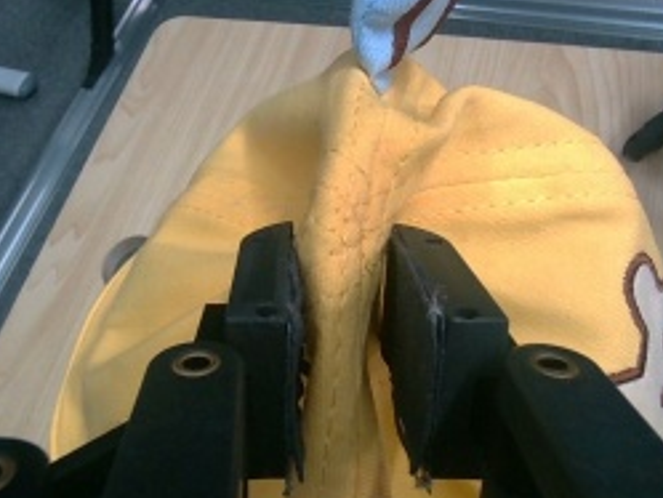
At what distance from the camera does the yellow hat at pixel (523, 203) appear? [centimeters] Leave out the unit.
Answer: 13.8
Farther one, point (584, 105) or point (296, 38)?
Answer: point (296, 38)
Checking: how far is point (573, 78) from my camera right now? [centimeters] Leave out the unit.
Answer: 44.7
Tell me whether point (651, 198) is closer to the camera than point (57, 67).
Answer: Yes.
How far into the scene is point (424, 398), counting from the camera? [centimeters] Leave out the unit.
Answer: 8.2
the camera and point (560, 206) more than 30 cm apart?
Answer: No.
